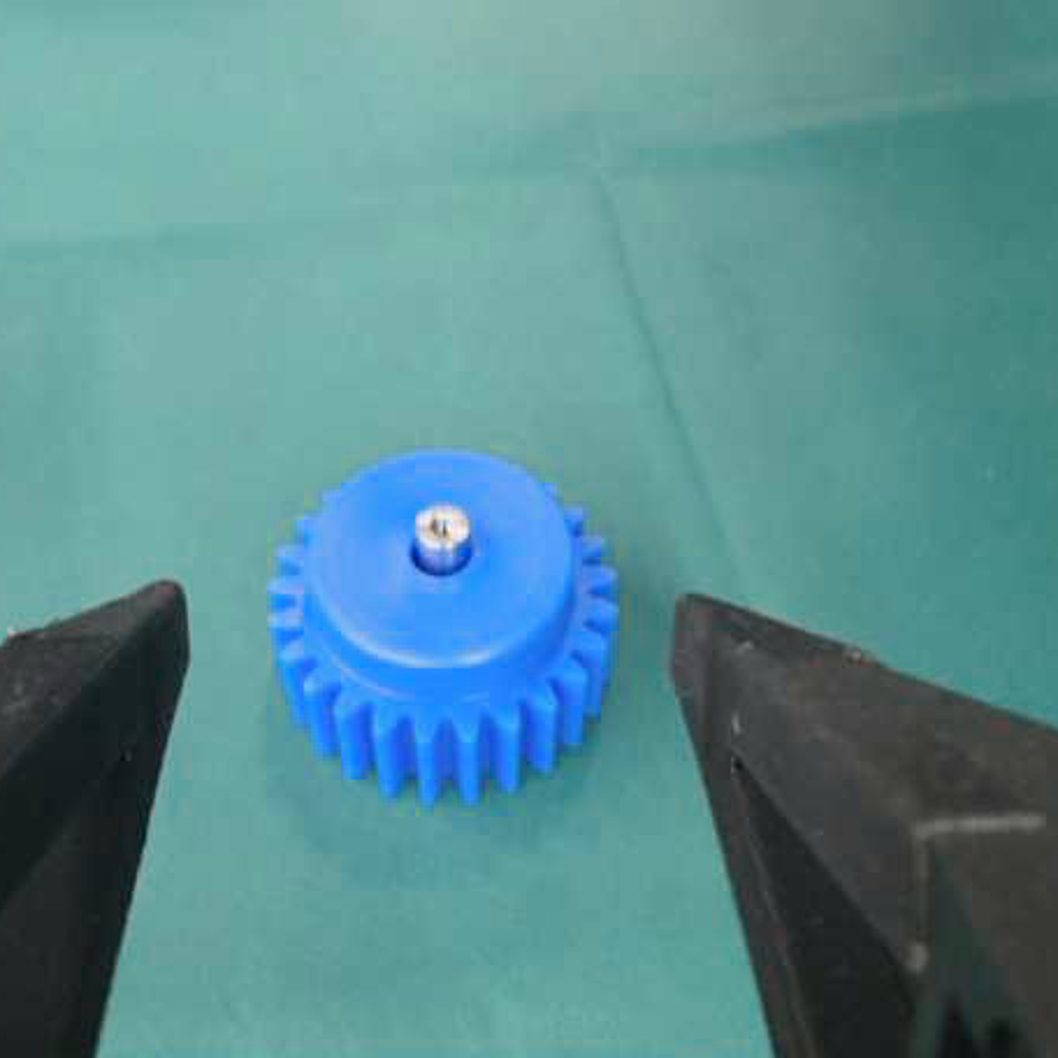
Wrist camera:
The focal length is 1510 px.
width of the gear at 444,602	0.08 m
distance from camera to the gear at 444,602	0.32 m
